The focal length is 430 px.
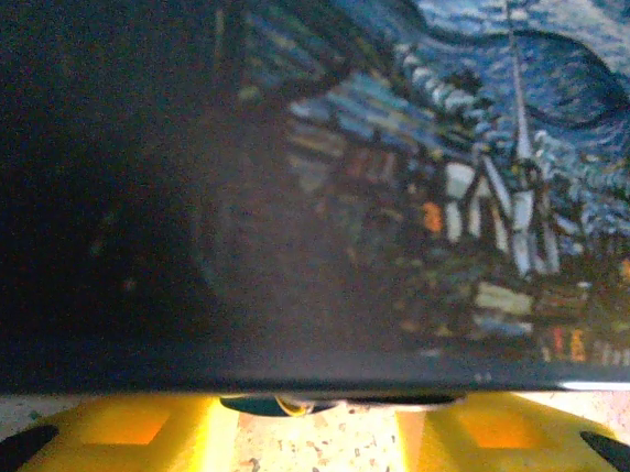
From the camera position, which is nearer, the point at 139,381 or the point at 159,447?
the point at 139,381

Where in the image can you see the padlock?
(279,406)

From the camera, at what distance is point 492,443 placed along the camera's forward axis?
0.07 m

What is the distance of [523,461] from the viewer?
58 millimetres

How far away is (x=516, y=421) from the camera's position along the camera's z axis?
70mm

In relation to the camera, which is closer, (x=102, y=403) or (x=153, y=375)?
(x=153, y=375)

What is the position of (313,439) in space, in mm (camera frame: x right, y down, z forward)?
(0, 51, 108)

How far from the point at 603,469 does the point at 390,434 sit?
0.236ft

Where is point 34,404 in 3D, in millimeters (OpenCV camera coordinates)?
(-53, 32, 80)

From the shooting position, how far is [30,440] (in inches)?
2.39

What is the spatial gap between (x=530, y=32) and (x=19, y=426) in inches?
4.10

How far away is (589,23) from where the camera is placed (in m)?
0.06

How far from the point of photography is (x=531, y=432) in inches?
2.61

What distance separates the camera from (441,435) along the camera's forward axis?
64 mm

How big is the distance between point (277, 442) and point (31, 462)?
0.192 ft

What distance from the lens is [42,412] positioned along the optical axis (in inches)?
3.16

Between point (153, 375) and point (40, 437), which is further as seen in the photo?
point (40, 437)
